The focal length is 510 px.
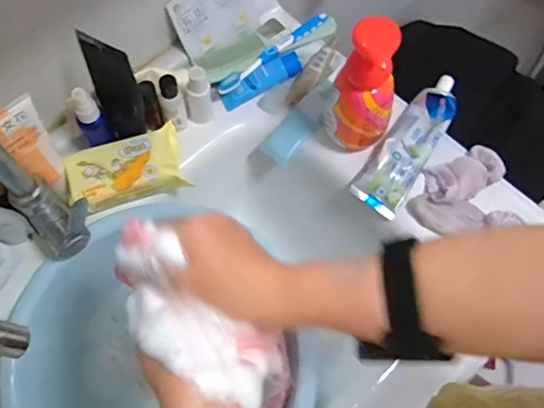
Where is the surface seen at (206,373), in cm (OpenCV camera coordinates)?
(-4.0, 10.2, 30.4)

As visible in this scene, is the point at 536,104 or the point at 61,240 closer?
the point at 61,240

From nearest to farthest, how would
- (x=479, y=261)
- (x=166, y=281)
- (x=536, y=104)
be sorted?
(x=479, y=261)
(x=166, y=281)
(x=536, y=104)

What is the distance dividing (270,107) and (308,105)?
0.048m

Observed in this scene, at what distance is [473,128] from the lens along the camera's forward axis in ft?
4.020

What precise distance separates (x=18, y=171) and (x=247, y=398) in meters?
0.301

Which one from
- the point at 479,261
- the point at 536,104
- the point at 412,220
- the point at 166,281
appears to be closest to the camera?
the point at 479,261

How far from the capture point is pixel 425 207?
0.568 meters

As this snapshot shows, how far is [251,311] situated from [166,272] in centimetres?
6.2

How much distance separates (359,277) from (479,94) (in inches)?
39.18

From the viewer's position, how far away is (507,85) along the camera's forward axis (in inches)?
44.57

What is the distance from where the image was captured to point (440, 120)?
59.6 centimetres

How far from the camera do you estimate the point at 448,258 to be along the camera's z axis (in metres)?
0.312

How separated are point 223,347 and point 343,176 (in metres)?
0.333

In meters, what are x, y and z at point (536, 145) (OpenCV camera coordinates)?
(0.572, -0.126, 1.143)

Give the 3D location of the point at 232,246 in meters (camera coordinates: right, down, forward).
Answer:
(-0.027, 0.029, 0.342)

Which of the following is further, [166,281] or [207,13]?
[207,13]

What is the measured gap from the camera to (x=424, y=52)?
121.4 cm

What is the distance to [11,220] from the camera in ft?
1.691

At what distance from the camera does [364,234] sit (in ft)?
2.024

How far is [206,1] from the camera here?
620mm

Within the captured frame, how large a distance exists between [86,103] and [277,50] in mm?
245

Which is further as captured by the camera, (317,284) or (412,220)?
(412,220)
